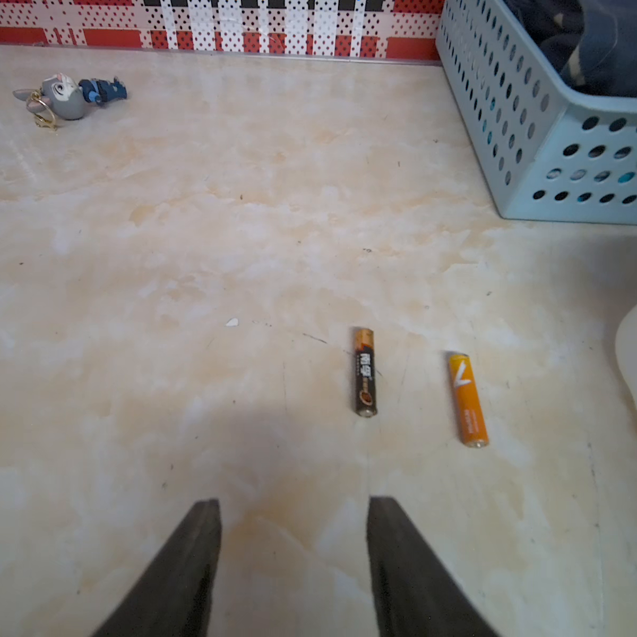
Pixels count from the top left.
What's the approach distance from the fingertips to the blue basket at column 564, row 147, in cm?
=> ~16.1 centimeters.
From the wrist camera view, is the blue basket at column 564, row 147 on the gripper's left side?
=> No.
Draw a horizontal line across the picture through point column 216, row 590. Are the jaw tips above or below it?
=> Above.
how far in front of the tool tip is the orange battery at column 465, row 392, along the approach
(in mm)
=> ~80 millimeters.
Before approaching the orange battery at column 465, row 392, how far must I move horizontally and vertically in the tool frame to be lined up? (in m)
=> Right 0.086 meters; down 0.024 meters.
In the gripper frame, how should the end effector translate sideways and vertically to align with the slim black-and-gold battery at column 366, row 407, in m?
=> Right 0.036 meters; down 0.027 meters.
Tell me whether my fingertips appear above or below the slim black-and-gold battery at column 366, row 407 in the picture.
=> Below.
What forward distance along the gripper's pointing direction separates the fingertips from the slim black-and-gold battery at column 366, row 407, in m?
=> ~0.072 meters.
